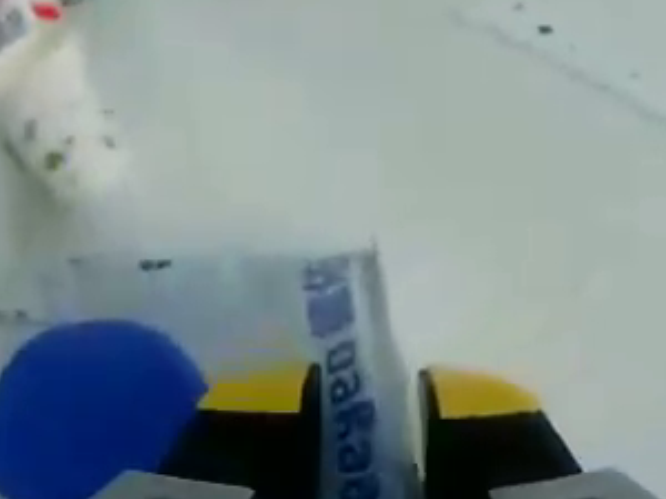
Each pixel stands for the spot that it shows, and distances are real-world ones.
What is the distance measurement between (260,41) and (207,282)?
200mm

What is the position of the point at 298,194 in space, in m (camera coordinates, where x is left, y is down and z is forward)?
(0.014, -0.023, 0.195)

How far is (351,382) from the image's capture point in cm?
12.3

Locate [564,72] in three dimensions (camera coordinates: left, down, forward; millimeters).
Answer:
(-120, -88, 210)

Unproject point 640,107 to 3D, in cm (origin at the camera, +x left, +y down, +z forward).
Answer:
(-14.7, -6.2, 18.2)

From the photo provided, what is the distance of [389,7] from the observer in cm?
28.7

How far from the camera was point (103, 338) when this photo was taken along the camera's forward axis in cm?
15.3

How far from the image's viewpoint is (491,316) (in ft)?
0.473

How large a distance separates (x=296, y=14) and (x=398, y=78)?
12.7 cm

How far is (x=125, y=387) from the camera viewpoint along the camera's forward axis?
0.460 feet

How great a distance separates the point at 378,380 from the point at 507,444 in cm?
5.2

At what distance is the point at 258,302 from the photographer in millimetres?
150

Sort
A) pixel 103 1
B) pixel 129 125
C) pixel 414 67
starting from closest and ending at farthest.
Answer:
pixel 414 67 → pixel 129 125 → pixel 103 1

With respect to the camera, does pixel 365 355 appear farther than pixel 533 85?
No

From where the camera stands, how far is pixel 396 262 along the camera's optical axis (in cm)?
16.5

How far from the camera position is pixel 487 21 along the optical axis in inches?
10.03

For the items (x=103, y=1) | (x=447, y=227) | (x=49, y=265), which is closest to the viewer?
(x=447, y=227)

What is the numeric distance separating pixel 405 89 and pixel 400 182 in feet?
0.217

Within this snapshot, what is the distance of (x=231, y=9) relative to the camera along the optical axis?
1.117 ft

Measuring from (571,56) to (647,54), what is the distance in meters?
0.048

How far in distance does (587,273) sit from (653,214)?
0.041 metres

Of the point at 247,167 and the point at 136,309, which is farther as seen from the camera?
the point at 247,167

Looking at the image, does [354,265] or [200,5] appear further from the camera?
[200,5]
